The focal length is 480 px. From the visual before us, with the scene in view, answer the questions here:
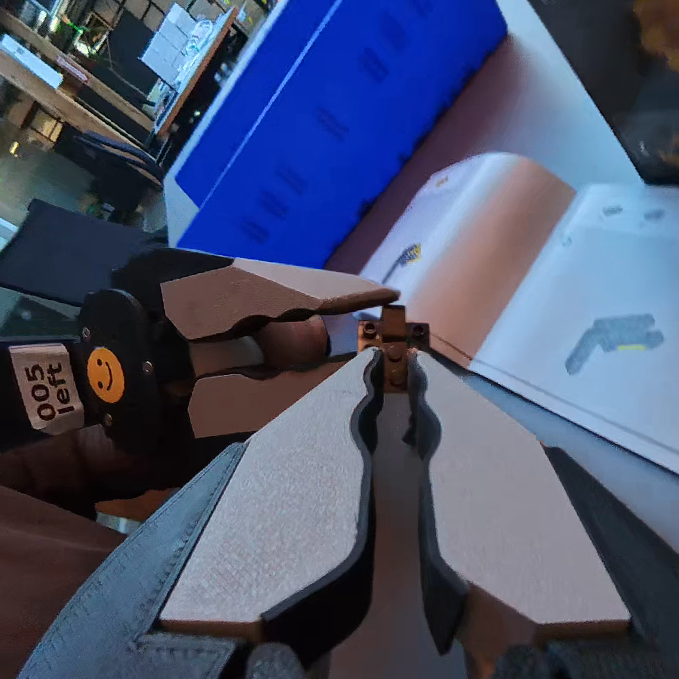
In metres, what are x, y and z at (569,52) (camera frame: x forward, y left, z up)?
(0.169, -0.080, 0.096)

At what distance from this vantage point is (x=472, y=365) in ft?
0.729

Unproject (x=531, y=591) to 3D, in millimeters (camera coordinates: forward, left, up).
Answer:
(61, -27, -36)

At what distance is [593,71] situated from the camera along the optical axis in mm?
168

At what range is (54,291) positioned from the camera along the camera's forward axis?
51.81 inches

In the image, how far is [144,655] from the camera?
5.8cm

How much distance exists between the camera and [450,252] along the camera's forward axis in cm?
23.8

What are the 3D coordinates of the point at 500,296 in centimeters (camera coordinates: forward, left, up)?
(22.9, -8.0, 1.9)

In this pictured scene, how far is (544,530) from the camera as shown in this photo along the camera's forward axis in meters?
0.070

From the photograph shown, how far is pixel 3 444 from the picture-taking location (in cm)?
19.7

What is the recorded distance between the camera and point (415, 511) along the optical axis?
20.9 cm

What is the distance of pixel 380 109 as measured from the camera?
362mm
